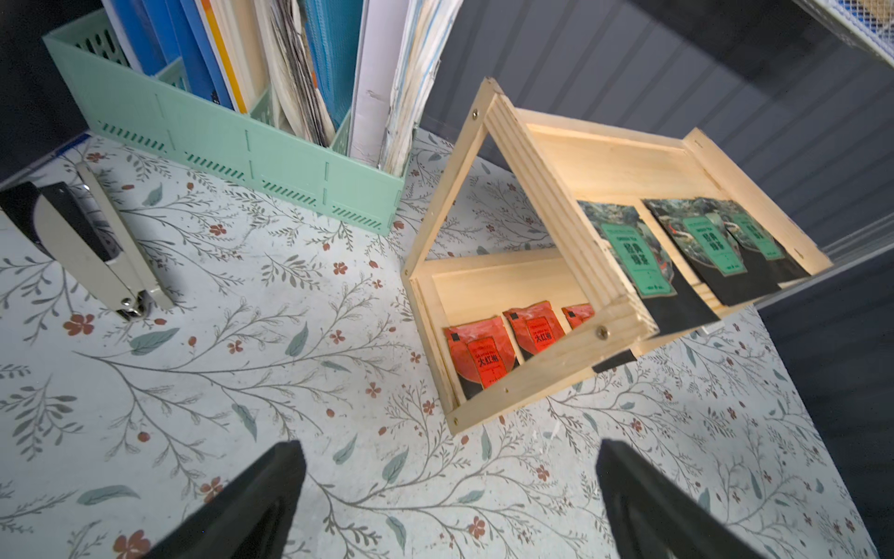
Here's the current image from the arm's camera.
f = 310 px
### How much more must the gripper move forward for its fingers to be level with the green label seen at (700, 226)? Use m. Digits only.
0.18

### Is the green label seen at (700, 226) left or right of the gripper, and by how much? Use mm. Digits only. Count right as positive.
201

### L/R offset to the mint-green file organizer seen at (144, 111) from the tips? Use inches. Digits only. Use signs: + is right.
-12

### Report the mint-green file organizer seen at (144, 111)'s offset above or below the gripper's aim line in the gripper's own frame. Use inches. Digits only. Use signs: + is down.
-3

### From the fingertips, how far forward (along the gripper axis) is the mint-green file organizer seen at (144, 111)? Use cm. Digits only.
28

